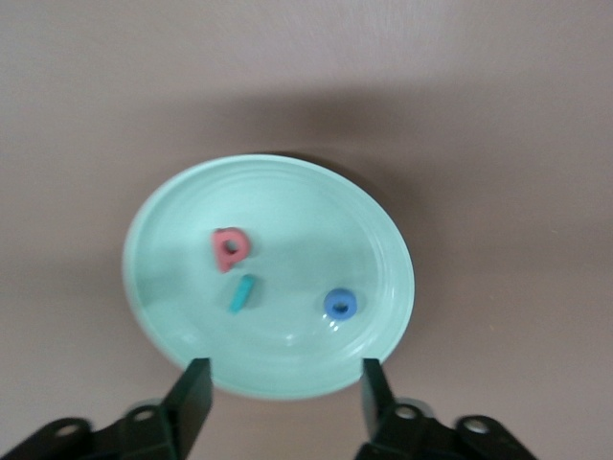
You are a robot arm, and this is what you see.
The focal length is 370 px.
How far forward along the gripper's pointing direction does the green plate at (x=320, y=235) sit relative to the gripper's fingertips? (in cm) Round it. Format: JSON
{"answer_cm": 10}
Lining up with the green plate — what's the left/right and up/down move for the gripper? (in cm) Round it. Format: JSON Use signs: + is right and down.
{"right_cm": 2, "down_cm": -5}
